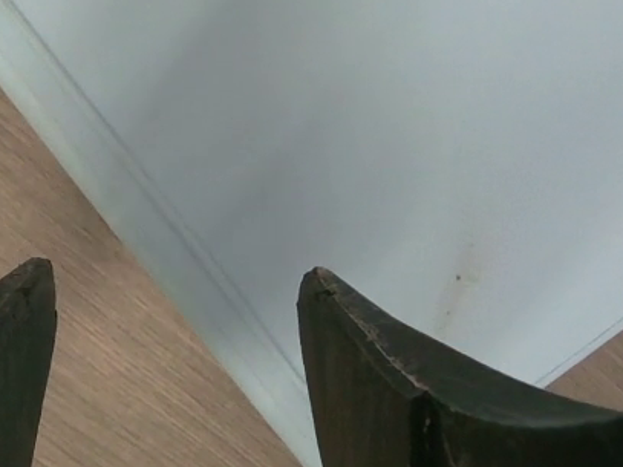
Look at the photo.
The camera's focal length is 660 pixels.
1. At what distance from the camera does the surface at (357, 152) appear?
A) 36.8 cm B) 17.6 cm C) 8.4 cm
B
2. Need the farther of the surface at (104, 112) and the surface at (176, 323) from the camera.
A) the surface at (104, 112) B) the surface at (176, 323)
B
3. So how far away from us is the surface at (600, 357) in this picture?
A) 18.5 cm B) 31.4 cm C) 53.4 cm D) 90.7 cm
B
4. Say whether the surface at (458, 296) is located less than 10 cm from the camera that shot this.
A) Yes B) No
B
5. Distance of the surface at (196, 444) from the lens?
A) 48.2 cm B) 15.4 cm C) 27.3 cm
C
